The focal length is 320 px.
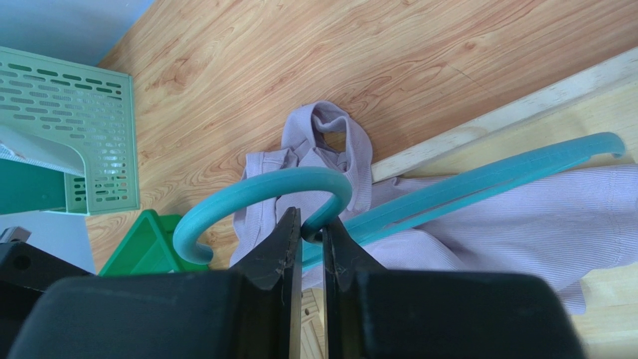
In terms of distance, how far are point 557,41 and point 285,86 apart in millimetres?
288

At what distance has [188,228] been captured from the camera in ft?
0.35

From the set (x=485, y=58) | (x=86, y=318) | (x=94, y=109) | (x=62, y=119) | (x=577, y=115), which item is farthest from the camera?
(x=94, y=109)

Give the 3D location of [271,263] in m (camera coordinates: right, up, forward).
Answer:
(-0.012, -0.023, 0.086)

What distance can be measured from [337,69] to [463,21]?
141 millimetres

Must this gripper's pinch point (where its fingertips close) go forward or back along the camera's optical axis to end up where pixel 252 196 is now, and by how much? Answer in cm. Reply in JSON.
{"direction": "back", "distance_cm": 4.9}

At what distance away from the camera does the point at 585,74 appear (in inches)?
8.78

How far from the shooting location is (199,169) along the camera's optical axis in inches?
20.51

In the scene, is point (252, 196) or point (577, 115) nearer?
point (252, 196)

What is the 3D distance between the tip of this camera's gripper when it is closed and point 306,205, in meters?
0.20

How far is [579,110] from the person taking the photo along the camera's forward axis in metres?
0.26

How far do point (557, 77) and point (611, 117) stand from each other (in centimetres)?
5.1

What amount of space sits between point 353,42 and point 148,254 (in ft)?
1.71

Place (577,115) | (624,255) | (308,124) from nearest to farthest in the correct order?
(624,255), (577,115), (308,124)

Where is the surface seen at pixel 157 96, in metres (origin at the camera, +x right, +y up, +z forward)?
(-0.282, 0.146, 0.572)

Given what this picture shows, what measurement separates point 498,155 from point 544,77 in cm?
7.6

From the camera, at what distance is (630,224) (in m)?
0.24

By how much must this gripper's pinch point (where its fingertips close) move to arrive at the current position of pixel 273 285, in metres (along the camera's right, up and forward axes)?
(-0.008, -0.005, -0.085)

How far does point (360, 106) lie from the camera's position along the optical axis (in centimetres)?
37.0

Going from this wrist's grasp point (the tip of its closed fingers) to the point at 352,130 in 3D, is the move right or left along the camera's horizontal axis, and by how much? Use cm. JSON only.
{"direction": "right", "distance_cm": 3.8}

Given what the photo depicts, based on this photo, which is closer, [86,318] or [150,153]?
[86,318]

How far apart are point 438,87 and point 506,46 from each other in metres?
0.07

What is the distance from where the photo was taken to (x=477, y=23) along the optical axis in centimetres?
30.3

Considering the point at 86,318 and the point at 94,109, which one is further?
the point at 94,109

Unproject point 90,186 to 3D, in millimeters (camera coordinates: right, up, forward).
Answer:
(-386, -14, 548)

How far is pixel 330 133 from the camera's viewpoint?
0.38 meters

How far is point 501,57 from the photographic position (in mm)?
294
